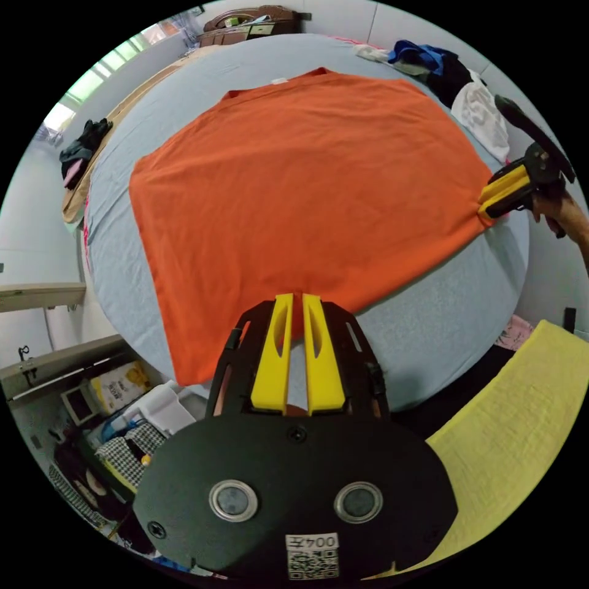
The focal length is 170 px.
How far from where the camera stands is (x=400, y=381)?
0.774ft

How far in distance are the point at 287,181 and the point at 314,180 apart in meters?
0.04

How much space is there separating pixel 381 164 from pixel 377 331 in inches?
10.52

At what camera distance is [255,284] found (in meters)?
0.22

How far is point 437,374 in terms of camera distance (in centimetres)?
23.4

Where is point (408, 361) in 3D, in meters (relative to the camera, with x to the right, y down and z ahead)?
(0.175, 0.097, 0.233)

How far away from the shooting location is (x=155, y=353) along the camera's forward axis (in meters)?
0.24

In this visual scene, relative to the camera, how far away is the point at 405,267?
0.22 metres

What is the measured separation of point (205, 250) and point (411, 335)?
33.2cm

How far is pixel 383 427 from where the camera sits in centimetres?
4.7

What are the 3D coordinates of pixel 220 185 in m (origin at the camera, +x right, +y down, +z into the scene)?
(-0.120, -0.177, 0.217)

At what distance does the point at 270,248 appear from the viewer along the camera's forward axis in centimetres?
22.1

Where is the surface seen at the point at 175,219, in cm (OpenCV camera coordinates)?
(-19.5, -12.9, 21.8)

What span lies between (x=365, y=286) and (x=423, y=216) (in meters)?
0.16

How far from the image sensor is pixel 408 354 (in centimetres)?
23.2

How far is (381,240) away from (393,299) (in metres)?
0.09

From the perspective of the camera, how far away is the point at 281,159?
0.701 ft

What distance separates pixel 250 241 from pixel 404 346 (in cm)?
27.2
